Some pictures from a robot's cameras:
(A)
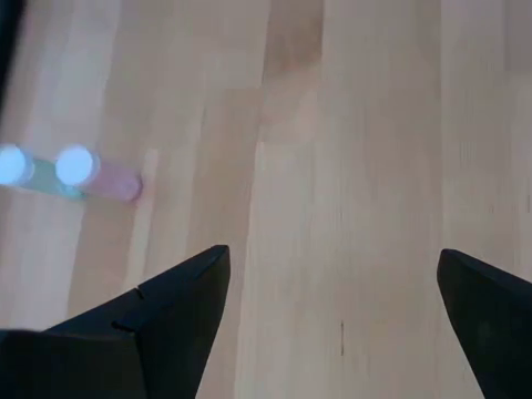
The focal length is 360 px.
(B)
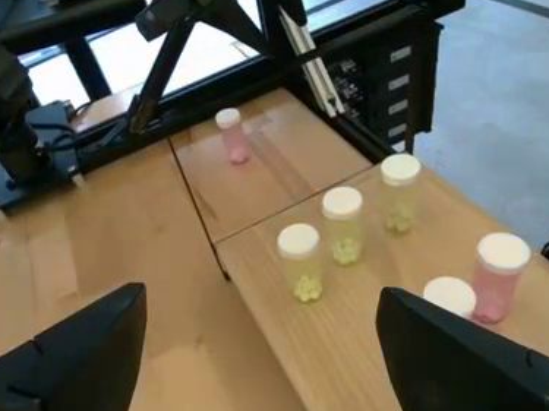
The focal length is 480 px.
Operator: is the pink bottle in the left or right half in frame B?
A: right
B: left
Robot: A
